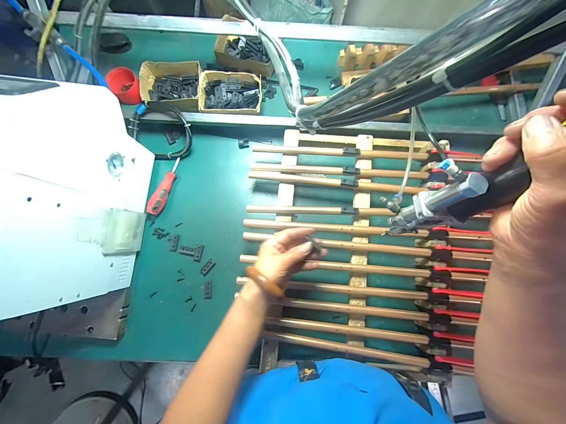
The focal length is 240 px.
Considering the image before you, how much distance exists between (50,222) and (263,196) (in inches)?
14.24

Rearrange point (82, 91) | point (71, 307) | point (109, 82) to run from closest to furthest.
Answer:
point (82, 91) → point (71, 307) → point (109, 82)

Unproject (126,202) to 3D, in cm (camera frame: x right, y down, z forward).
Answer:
(-31.1, -1.9, 48.0)

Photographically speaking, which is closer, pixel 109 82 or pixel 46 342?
pixel 46 342

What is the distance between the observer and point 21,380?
1317 millimetres

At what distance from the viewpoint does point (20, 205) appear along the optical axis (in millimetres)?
283

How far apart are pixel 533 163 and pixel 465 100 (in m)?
0.600

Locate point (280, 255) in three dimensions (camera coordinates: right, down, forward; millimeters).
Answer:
(-4, 68, 376)

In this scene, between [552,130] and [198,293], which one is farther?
[198,293]

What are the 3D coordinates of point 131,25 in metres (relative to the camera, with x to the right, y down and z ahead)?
(-0.291, -0.358, 0.464)

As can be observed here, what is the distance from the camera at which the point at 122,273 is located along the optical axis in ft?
1.617

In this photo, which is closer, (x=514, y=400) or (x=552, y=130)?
(x=552, y=130)

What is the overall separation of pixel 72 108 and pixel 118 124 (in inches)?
2.82

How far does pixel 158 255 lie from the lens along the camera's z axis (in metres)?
0.549

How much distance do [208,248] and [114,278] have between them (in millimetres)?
182

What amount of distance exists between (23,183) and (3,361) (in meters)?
1.822

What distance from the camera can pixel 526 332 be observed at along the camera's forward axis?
0.218 m

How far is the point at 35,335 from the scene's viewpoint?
19.74 inches

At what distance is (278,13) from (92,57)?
0.601 m

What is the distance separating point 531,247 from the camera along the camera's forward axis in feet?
0.593

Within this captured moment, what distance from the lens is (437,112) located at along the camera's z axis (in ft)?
2.067

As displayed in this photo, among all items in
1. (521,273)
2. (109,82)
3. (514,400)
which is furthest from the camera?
(109,82)

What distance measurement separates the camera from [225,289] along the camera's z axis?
53.6 centimetres
